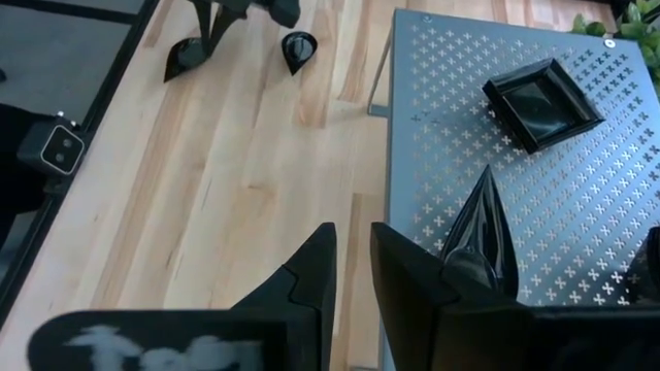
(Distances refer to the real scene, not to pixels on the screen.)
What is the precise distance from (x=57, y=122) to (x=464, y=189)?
1.324 ft

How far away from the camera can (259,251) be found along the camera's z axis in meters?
0.362

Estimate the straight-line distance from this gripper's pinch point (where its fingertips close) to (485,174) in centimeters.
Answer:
14.3

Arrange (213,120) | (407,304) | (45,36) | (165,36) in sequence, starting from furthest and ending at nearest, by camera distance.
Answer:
(45,36) → (165,36) → (213,120) → (407,304)

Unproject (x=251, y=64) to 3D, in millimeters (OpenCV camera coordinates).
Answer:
(-106, -167, 462)

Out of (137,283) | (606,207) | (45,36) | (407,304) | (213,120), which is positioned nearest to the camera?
(407,304)

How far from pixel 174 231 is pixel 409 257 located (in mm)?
341

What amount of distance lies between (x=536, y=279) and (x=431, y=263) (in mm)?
182

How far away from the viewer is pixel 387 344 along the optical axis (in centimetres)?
19.2

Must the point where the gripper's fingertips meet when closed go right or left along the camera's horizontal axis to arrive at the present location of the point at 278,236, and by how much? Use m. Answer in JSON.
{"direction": "left", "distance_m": 0.064}

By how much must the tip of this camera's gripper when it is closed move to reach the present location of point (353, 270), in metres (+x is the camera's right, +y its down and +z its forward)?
(0.017, 0.074, 0.251)

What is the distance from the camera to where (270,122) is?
42.7 centimetres

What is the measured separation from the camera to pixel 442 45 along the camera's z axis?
0.950ft

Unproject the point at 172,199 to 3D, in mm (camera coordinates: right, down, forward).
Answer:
(-175, 17, 378)

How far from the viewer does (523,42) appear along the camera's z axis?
0.299m

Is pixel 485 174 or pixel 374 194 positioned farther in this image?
pixel 374 194

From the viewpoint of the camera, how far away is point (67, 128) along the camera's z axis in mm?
362

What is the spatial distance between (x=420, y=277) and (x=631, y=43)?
38.8 cm

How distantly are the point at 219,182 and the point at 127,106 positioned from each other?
0.164 m

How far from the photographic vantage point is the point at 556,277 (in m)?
0.215

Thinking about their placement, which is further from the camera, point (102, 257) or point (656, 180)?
point (102, 257)

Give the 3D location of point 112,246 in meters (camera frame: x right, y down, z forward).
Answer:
(-0.228, 0.066, 0.352)

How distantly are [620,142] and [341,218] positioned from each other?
0.846ft

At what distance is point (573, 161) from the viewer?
0.253 meters

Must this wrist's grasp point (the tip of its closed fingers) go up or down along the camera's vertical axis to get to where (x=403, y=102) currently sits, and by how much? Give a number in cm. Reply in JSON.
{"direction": "up", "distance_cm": 8.3}

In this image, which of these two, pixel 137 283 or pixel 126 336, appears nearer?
pixel 126 336

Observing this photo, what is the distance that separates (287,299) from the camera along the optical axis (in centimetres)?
6.0
